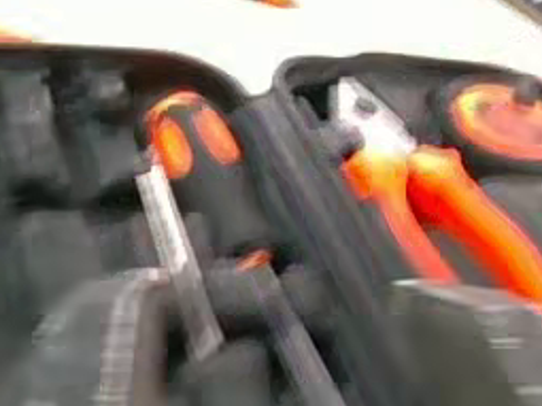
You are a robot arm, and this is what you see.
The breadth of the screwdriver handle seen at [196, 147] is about 2.5 centimeters.
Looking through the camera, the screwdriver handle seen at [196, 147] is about 27.7 centimeters away.
